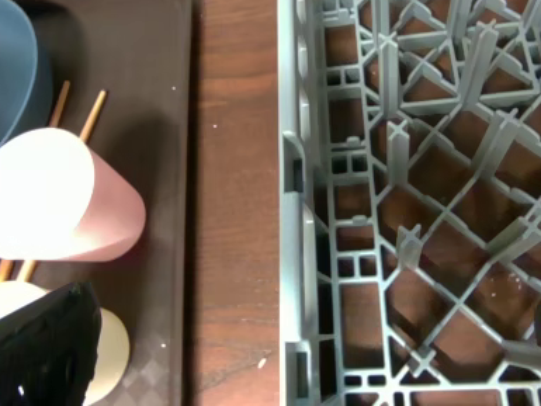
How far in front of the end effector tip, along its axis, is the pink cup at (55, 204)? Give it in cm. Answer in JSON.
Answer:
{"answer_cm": 14.3}
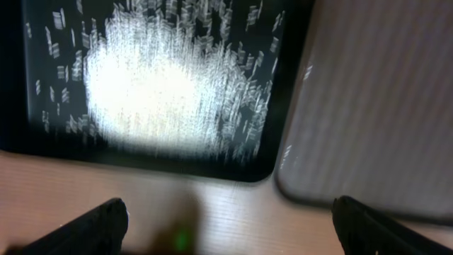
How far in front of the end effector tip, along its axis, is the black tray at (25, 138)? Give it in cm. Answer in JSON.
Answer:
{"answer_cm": 13.4}
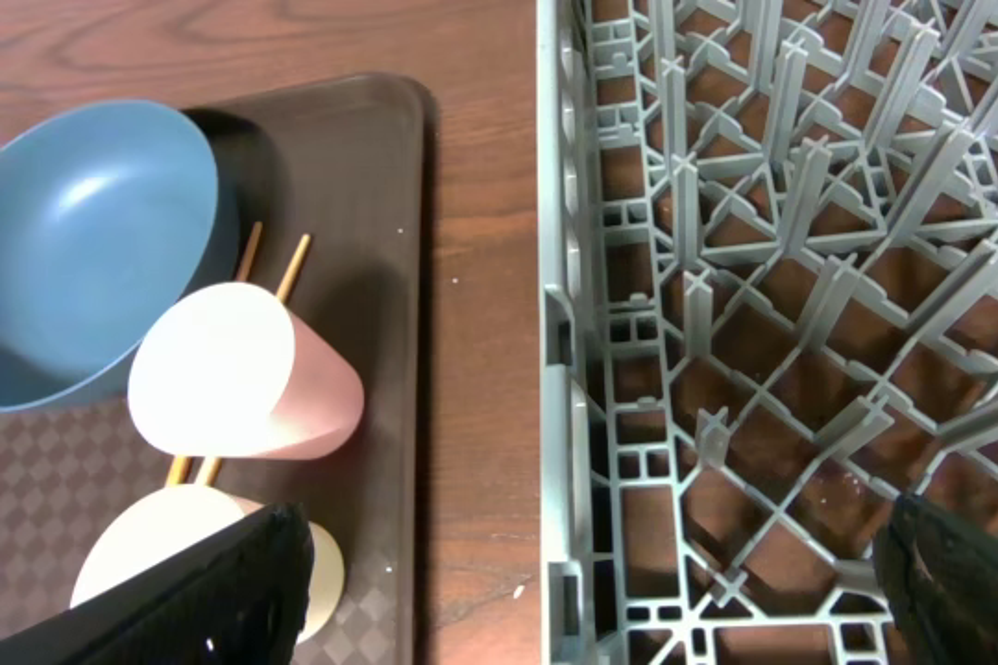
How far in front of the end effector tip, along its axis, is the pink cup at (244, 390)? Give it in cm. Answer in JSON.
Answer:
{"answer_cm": 14.1}
